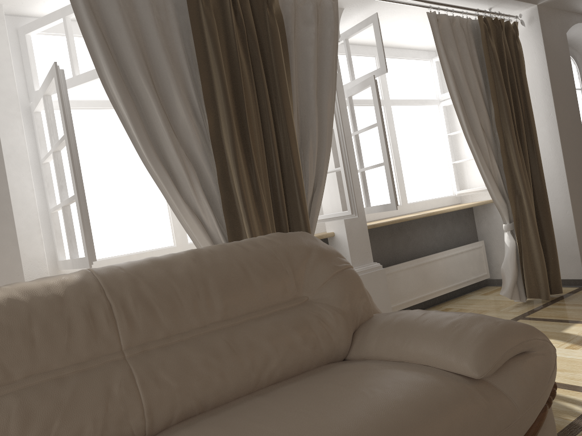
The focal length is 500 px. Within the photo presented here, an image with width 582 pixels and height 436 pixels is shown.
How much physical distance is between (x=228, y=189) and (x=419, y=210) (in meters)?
2.55

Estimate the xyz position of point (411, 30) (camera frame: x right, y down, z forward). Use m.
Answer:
(0.99, -1.55, 4.15)

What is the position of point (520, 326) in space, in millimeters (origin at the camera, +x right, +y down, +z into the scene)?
(654, 309, 1436)

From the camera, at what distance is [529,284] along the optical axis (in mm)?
3762

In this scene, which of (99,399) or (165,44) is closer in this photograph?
(99,399)

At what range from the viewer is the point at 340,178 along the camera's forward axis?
11.1 ft

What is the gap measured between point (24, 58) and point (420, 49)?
3398 mm

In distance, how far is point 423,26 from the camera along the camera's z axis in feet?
13.5

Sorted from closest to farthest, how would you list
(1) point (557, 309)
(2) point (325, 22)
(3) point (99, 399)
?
(3) point (99, 399)
(2) point (325, 22)
(1) point (557, 309)

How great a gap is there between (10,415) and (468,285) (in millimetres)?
3985

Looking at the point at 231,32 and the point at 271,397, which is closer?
the point at 271,397

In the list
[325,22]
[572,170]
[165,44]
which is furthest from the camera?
[572,170]

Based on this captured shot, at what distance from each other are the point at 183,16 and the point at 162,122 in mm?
565

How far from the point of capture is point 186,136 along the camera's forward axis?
2.38 metres

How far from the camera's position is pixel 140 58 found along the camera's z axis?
7.38ft

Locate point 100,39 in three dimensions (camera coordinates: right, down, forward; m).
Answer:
(-0.82, -0.77, 2.16)

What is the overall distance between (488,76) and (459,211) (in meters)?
1.35

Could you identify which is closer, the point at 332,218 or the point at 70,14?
the point at 70,14

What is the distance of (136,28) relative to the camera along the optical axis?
230 cm

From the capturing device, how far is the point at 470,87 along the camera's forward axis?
3750 mm

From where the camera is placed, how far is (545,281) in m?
3.72

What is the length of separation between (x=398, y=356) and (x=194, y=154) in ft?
4.54

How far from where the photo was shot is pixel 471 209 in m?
4.77
